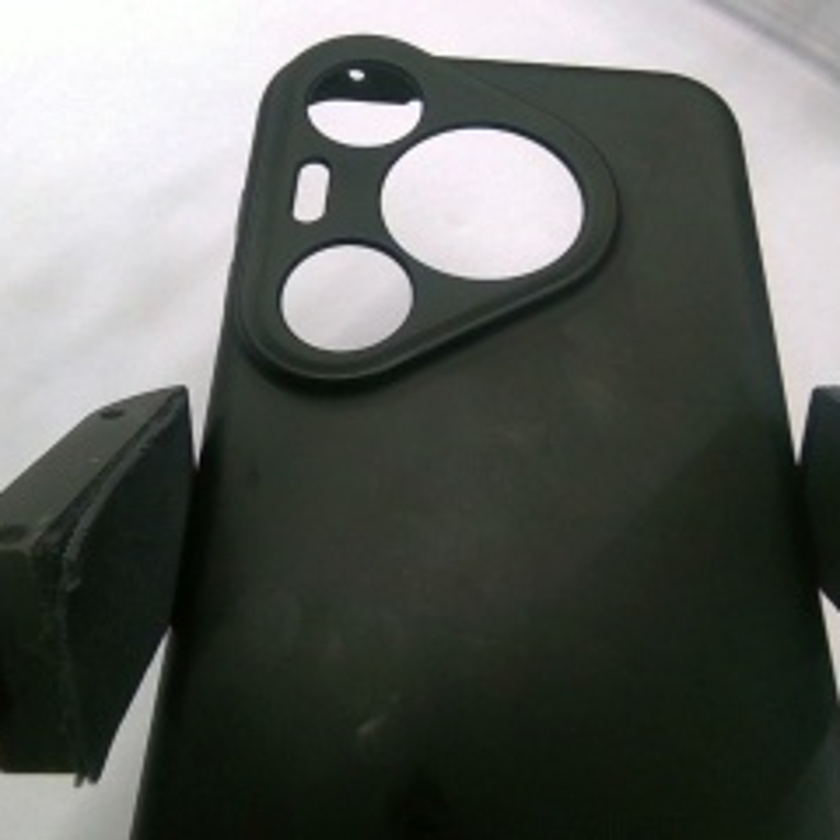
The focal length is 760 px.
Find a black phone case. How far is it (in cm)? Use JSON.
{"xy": [502, 649], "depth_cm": 7.7}
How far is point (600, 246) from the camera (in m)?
0.10
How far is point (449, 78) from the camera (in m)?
0.10
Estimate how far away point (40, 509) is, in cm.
6.6
